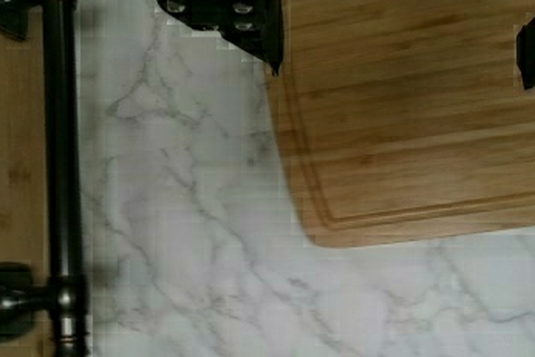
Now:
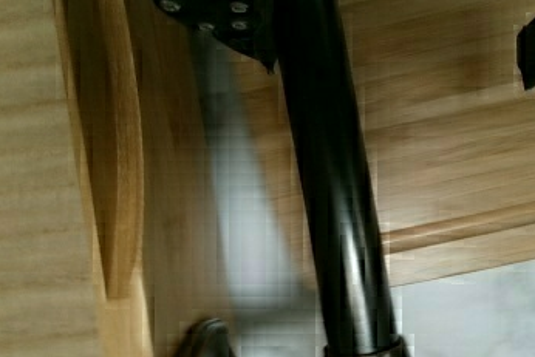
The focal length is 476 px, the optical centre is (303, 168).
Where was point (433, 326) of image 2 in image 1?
[389, 276]
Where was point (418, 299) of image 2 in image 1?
[380, 259]
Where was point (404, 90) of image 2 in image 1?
[377, 134]
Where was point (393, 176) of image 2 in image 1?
[367, 184]
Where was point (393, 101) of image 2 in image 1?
[370, 140]
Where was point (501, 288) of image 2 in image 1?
[432, 256]
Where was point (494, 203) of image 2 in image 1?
[426, 203]
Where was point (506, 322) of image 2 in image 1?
[433, 277]
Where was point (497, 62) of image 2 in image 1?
[432, 121]
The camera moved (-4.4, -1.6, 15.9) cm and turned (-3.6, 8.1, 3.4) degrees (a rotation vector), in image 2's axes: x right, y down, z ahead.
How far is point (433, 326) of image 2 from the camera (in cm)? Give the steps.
Same point in image 1: (389, 276)
Lens distortion: small
Corrected for the turn = (389, 276) rotated by (3.6, -8.1, -3.4) degrees = (325, 240)
Parallax in x = 325 - 433 = -108 px
Pixels from centre = 325 - 303 = 22 px
Depth = (focal length * move right - pixels from centre * move ahead) / parallax = (476 * (-4.4) - 22 * 15.9) / (-108) = (-2094.4 - 349.8) / (-108) = -2444.2 / (-108) = 22.6 cm
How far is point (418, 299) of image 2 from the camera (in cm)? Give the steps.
Same point in image 1: (380, 259)
Lens distortion: small
Corrected for the turn = (380, 259) rotated by (3.6, -8.1, -3.4) degrees = (316, 225)
Parallax in x = 316 - 418 = -102 px
Pixels from centre = 316 - 303 = 13 px
Depth = (focal length * move right - pixels from centre * move ahead) / parallax = (476 * (-4.4) - 13 * 15.9) / (-102) = (-2094.4 - 206.7) / (-102) = -2301.1 / (-102) = 22.6 cm
